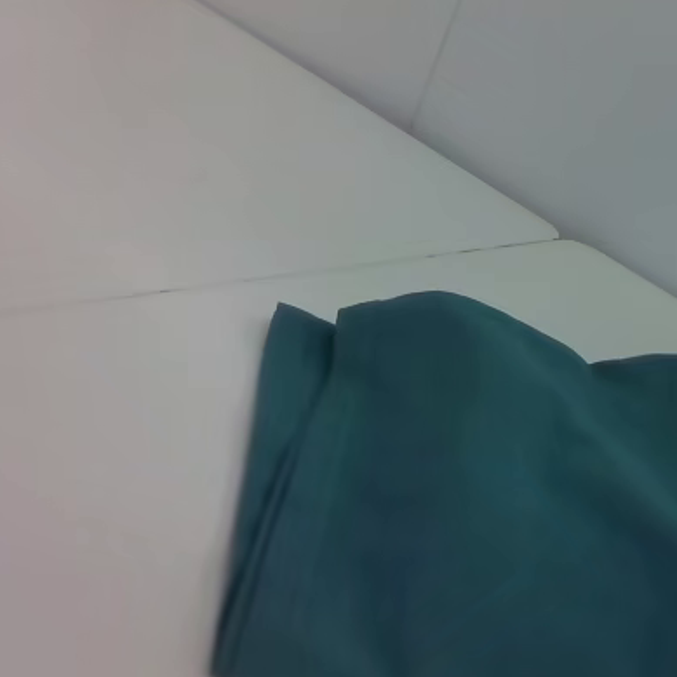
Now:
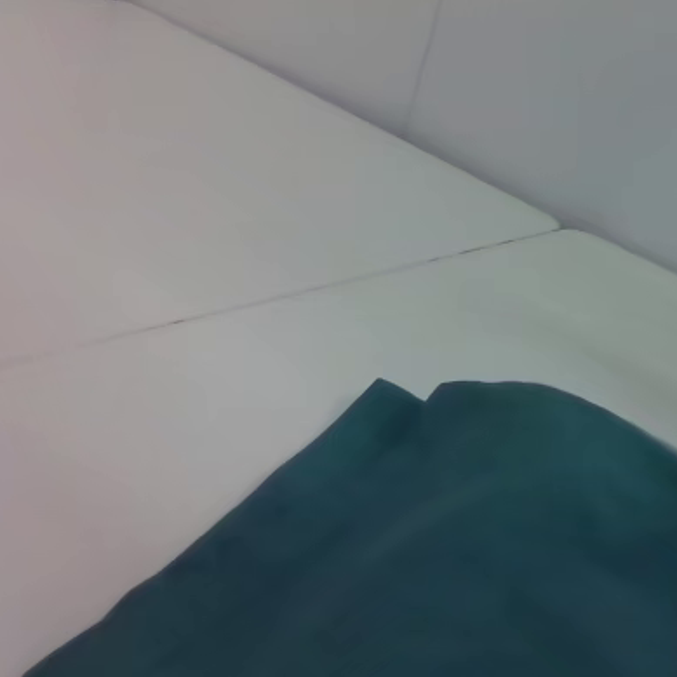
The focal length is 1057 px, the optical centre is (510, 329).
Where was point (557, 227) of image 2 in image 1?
[556, 236]
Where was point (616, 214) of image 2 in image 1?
[618, 230]
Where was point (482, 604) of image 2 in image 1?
[456, 609]
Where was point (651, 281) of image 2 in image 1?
[647, 300]
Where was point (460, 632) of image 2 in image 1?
[430, 635]
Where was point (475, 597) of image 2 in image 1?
[449, 601]
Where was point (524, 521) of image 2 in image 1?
[504, 527]
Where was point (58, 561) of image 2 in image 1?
[18, 522]
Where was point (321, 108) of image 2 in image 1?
[329, 95]
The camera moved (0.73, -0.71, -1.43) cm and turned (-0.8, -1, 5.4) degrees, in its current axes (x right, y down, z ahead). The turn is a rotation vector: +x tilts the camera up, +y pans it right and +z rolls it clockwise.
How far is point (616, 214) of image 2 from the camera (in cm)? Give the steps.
In image 1: (618, 230)
Lens distortion: small
With the camera's turn undone = (618, 230) rotated by (0.8, 1, -5.4) degrees = (626, 204)
Shift in x = 626 − 616 = 10 px
Pixels from centre = 626 − 510 = 116 px
Depth = (focal length × move right − pixels from centre × move ahead) ÷ shift = (1057 × 0.73 − 116 × (-1.43)) ÷ 10 = (771.61 − (-165.88)) ÷ 10 = 937.49 ÷ 10 = 93.7 cm
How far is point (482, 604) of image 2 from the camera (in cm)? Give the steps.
In image 1: (456, 609)
Lens distortion: small
With the camera's turn undone = (456, 609) rotated by (0.8, 1, -5.4) degrees = (500, 596)
Shift in x = 500 − 482 = 18 px
Pixels from centre = 500 − 510 = -10 px
Depth = (focal length × move right − pixels from centre × move ahead) ÷ shift = (1057 × 0.73 − (-10) × (-1.43)) ÷ 18 = (771.61 − 14.3) ÷ 18 = 757.31 ÷ 18 = 42.1 cm
